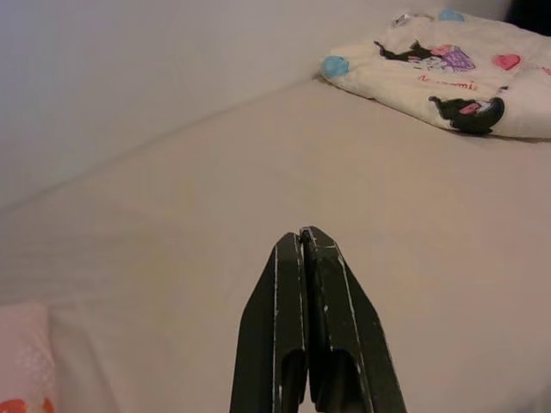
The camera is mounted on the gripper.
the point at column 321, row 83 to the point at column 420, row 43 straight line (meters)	0.388
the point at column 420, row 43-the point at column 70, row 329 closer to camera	point at column 70, row 329
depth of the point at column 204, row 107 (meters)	0.930
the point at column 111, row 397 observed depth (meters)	0.479
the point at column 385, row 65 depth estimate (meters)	1.015
